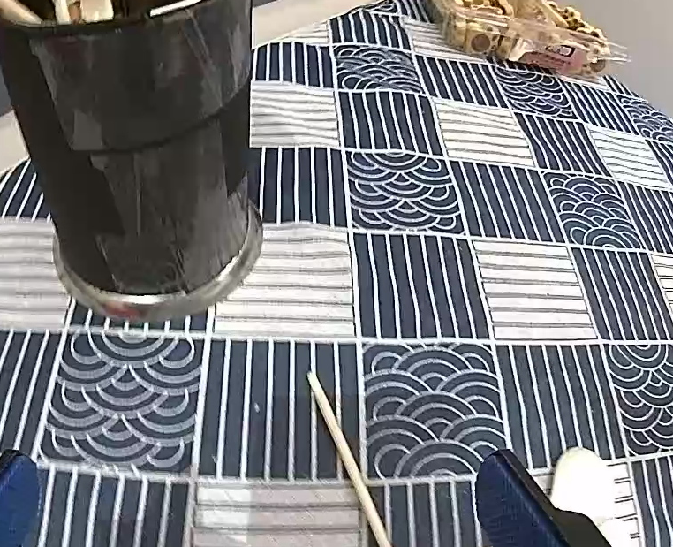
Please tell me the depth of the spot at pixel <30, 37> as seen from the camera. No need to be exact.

0.14 m.

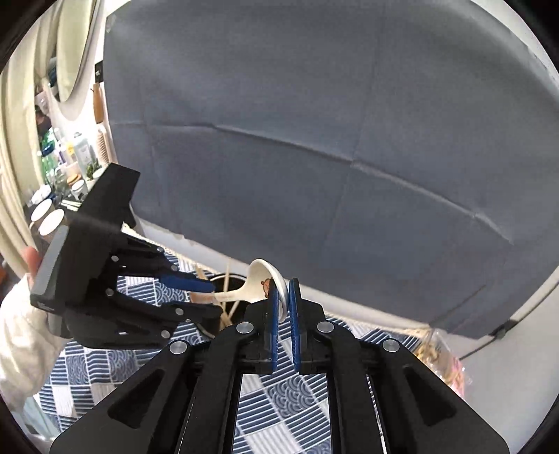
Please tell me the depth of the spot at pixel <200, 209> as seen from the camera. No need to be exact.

0.43 m.

